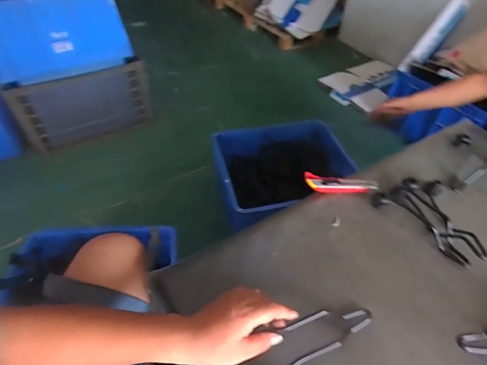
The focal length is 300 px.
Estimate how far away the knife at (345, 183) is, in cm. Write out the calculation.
Edges: (303, 177), (378, 189)
Physical size across the line of sight ≈ 15.8 cm
Size in the image = √((378 − 303)² + (189 − 177)²) = 76 px
Distance from the camera = focal length × physical size ÷ size in the image = 300 × 15.8 ÷ 76 = 62.4 cm
